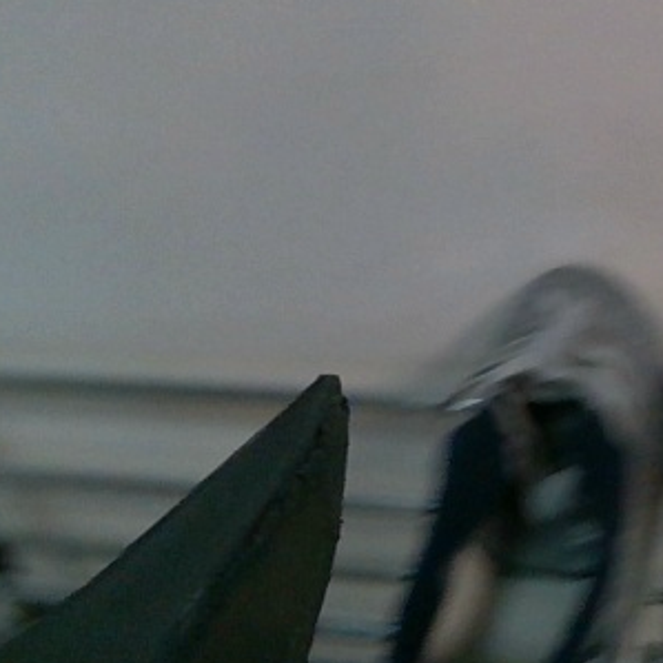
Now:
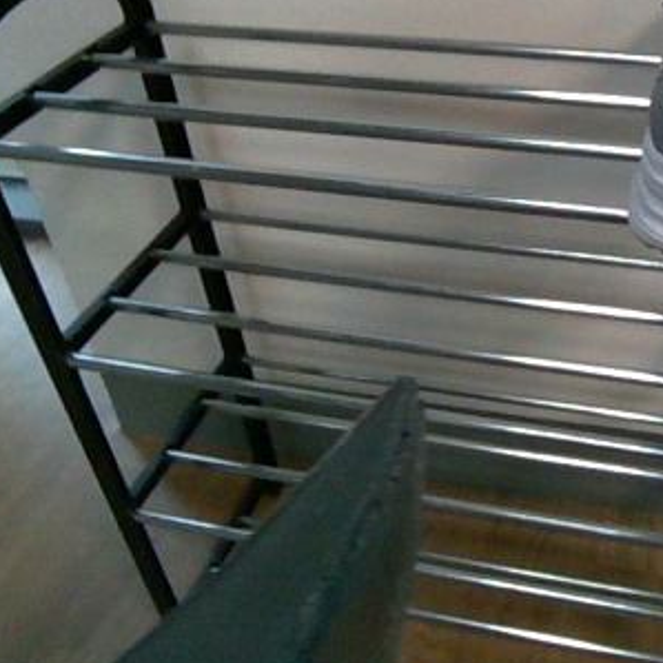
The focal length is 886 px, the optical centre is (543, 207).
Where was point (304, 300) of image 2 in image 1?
hidden
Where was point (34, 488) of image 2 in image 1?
out of view
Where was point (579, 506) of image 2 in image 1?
out of view
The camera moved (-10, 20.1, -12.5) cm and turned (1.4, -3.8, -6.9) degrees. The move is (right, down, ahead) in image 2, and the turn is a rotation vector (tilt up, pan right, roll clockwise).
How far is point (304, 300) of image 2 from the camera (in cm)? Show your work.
Match in image 1: hidden, so can't triangulate
Depth ≈ 76.6 cm
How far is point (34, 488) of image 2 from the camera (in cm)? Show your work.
Match in image 1: out of view, so can't triangulate
Depth ≈ 98.1 cm
